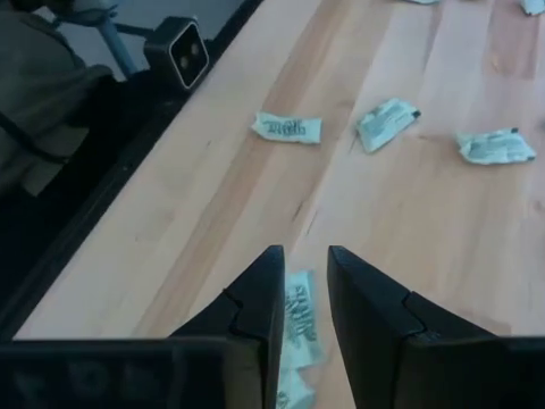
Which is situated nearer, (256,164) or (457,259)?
(457,259)

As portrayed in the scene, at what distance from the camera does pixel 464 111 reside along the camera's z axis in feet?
0.955

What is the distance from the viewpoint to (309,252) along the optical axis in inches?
9.51

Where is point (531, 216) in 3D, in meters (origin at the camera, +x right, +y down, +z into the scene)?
(0.170, 0.008, 0.238)

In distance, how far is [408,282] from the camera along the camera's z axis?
0.736ft

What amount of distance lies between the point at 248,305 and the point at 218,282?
6.83 inches

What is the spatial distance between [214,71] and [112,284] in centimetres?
21.3

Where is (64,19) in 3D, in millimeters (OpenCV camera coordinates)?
(-360, -319, 636)

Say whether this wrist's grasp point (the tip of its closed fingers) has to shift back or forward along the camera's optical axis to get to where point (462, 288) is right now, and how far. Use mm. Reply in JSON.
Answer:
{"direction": "forward", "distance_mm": 110}

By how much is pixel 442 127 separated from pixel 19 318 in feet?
1.074

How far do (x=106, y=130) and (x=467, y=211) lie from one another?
0.484 meters

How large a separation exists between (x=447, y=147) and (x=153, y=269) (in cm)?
22.9

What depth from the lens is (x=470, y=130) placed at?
11.07 inches

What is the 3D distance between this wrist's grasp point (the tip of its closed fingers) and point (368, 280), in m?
0.029

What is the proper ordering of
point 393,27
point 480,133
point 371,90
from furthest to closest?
point 393,27
point 371,90
point 480,133

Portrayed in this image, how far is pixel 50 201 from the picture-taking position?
475mm

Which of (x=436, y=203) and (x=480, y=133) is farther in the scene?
(x=480, y=133)

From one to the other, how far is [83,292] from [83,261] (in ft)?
0.075

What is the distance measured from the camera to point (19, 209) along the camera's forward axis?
1.546ft

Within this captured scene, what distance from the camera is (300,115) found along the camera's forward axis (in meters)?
0.307

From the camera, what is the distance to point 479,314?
21.0 centimetres

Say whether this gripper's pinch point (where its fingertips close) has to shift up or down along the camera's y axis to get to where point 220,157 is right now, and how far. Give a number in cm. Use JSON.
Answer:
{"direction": "up", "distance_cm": 5.5}

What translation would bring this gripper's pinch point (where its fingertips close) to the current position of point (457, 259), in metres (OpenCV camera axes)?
(0.103, 0.016, 0.120)

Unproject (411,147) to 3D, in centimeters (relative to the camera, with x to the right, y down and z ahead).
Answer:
(10.5, -4.4, 27.8)

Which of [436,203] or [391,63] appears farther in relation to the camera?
[391,63]

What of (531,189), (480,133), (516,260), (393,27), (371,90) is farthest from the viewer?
(393,27)

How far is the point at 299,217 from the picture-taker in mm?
256
